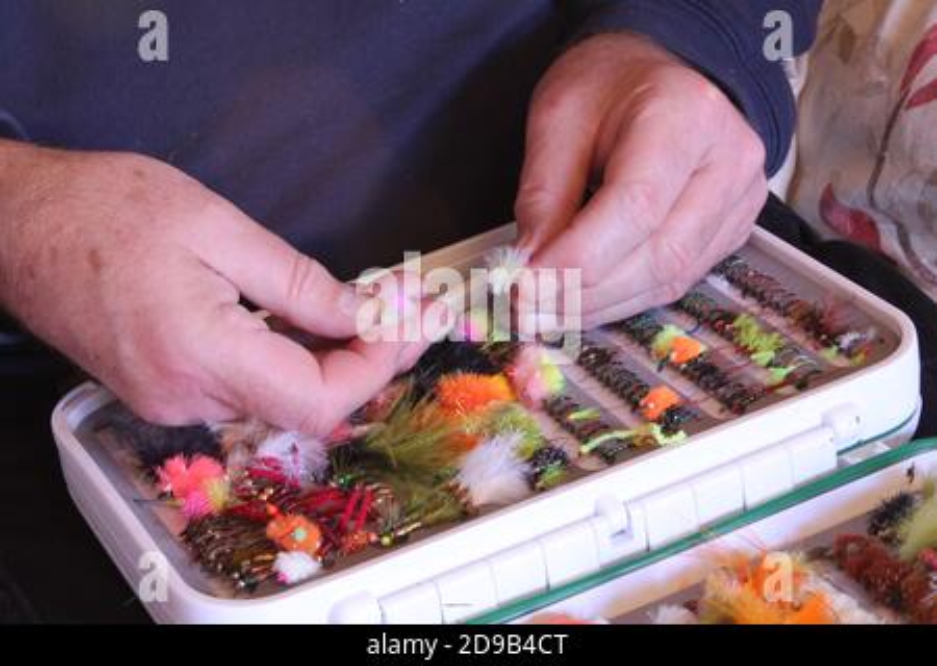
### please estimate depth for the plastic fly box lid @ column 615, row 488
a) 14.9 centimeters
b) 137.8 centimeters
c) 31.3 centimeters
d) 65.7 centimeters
d

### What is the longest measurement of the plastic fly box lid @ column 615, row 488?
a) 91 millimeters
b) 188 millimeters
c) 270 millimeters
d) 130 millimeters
c

